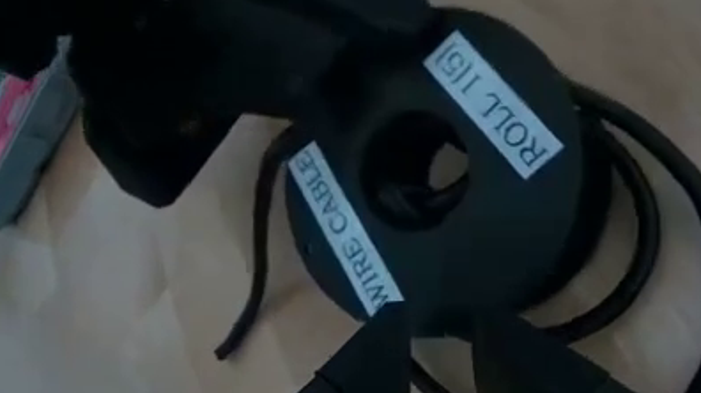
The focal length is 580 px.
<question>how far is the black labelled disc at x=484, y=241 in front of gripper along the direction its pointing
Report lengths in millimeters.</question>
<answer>9 mm from the fingertips.</answer>
